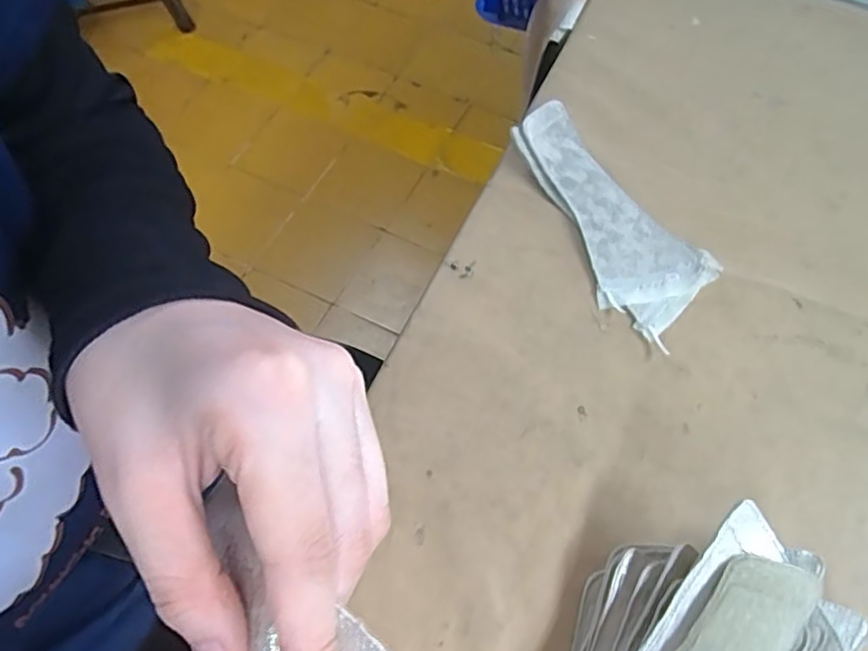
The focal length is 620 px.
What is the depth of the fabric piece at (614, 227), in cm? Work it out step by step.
Opposite edges: (511, 133), (686, 310)
True size ≈ 15.9 cm
Size in the image = √((686 - 511)² + (310 - 133)²) = 249 px
Distance from the camera = focal length × true size / size in the image = 620 × 15.9 / 249 = 39.6 cm
